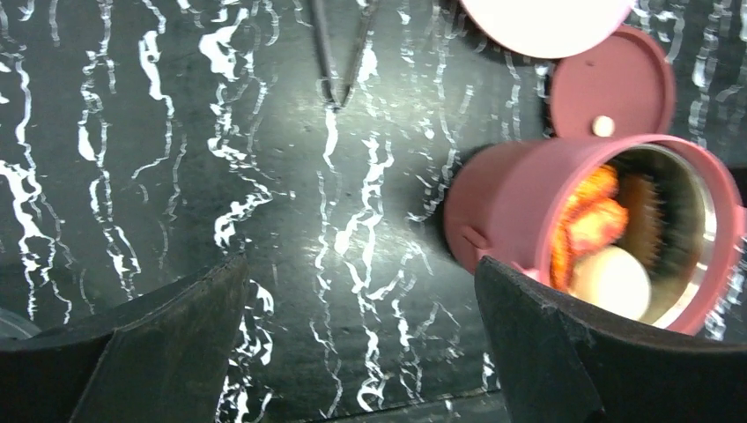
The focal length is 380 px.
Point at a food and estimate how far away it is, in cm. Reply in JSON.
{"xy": [608, 250], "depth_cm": 27.7}
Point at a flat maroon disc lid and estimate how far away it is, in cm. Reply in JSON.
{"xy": [612, 92], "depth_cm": 39.1}
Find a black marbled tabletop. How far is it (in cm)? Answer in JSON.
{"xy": [177, 175], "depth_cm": 32.1}
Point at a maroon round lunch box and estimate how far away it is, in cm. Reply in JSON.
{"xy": [521, 211], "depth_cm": 24.6}
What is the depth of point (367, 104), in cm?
34.4
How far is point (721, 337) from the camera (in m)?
0.489
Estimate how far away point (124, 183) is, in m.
0.314
